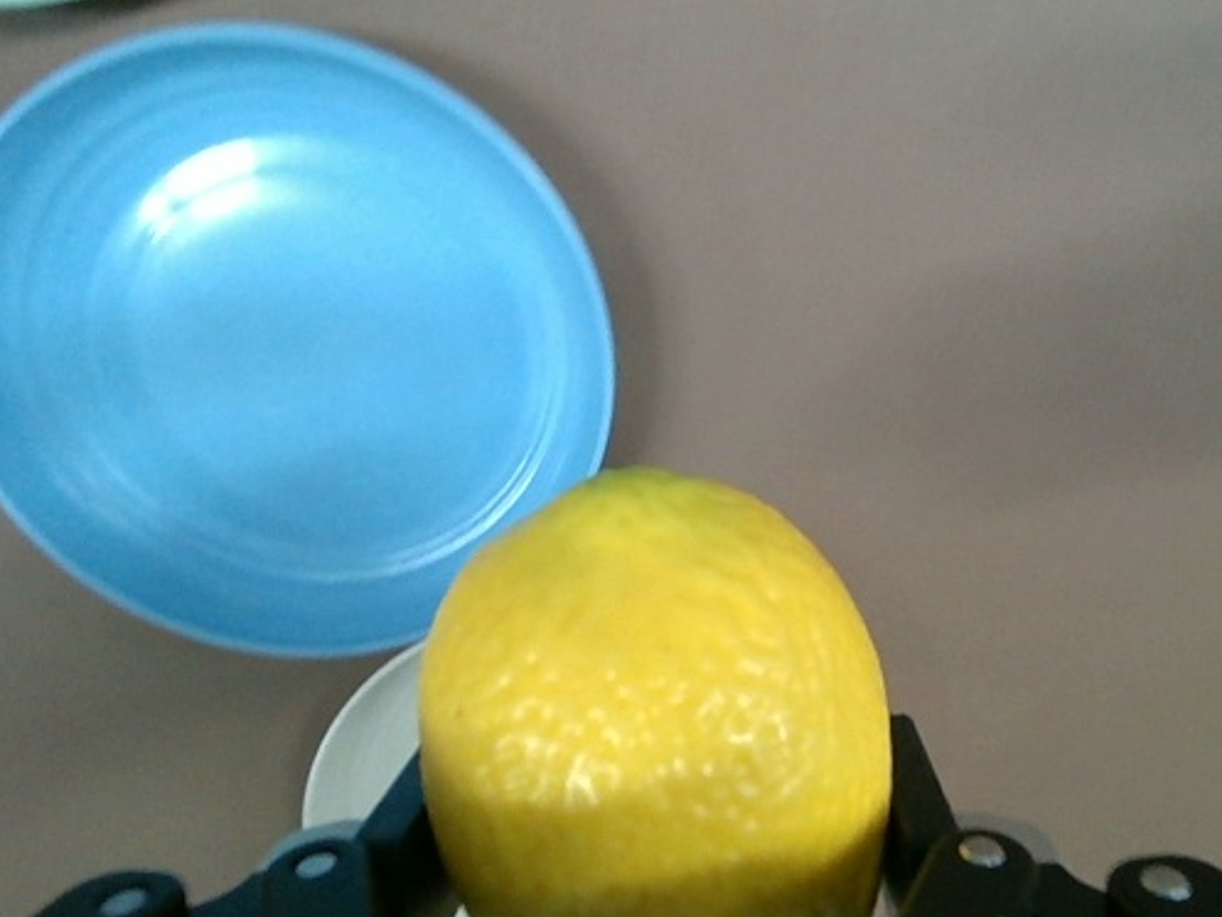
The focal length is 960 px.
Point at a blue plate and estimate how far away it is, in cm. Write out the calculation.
Position in the image: (276, 333)
Opposite edges: (36, 541), (485, 117)
Apparent span = sqrt((485 - 36)^2 + (541 - 117)^2) = 618 px
Real span ≈ 20.2 cm
Distance from the camera = focal length * real span / apparent span = 960 * 20.2 / 618 = 31.4 cm
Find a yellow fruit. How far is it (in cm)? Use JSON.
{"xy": [655, 728], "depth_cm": 11.0}
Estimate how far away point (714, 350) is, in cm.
32.6
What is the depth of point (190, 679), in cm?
36.5
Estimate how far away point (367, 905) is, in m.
0.104
